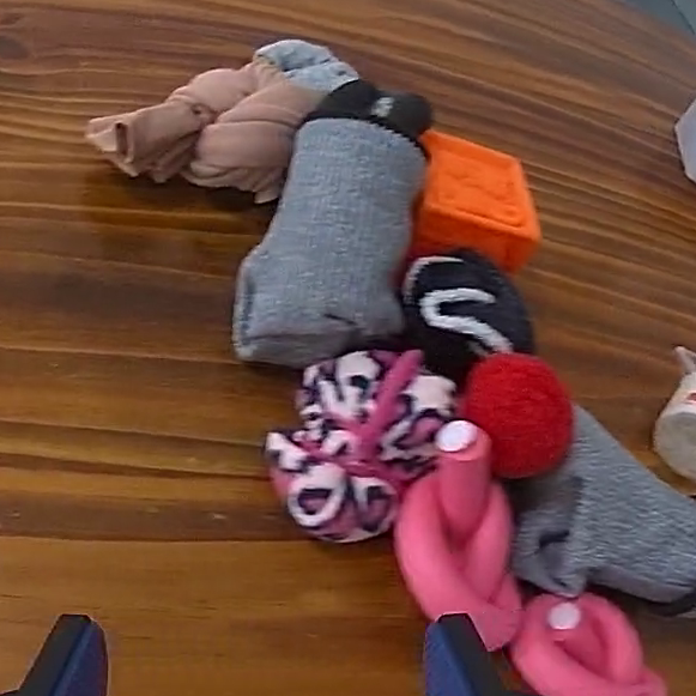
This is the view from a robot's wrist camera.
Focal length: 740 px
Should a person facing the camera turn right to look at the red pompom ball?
no
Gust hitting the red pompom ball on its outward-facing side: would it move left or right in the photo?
left
